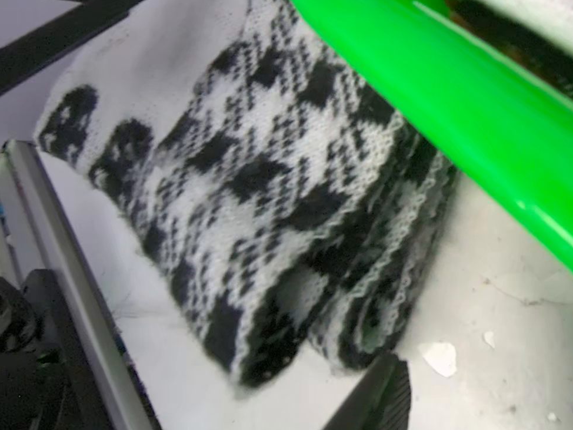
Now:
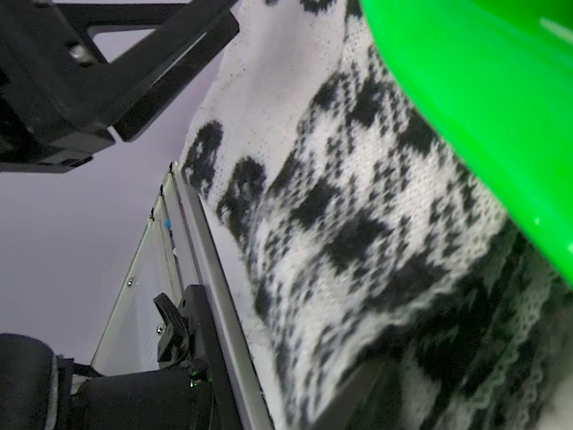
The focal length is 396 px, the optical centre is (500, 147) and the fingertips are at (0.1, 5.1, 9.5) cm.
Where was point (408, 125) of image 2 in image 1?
[308, 85]
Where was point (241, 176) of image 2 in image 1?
[122, 137]
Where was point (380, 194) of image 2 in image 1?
[280, 141]
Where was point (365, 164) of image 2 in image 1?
[264, 117]
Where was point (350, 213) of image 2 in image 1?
[249, 157]
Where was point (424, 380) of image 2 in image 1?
[314, 276]
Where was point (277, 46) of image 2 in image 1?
[170, 15]
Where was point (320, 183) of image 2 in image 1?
[218, 135]
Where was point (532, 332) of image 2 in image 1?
[403, 243]
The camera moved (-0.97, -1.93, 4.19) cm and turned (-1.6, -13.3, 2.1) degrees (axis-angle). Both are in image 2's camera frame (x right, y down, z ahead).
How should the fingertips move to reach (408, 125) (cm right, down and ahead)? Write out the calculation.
Same point in image 1: (308, 85)
Lens distortion: small, but non-square pixels can throw off triangulation
Depth ≈ 13.4 cm
Right of the camera = (x − centre x) × depth / focal length = (408 − 500) × 13.4 / 396 = -3.1 cm
Down from the camera = (y − centre y) × depth / focal length = (125 − 147) × 13.4 / 396 = -0.7 cm
Offset = (right, down, depth) − fingertips = (-3.1, -0.7, 13.4) − (0.1, 5.1, 9.5) = (-3.2, -5.8, 3.9) cm
Between the fingers? no
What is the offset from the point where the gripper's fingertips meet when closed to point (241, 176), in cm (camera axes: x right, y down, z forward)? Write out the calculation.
Same point in image 1: (122, 137)
Lens distortion: small, but non-square pixels can throw off triangulation
Depth ≈ 21.7 cm
Right of the camera = (x − centre x) × depth / focal length = (241 − 500) × 21.7 / 396 = -14.2 cm
Down from the camera = (y − centre y) × depth / focal length = (176 − 147) × 21.7 / 396 = 1.6 cm
Offset = (right, down, depth) − fingertips = (-14.2, 1.6, 21.7) − (0.1, 5.1, 9.5) = (-14.3, -3.5, 12.2) cm
Between the fingers? no
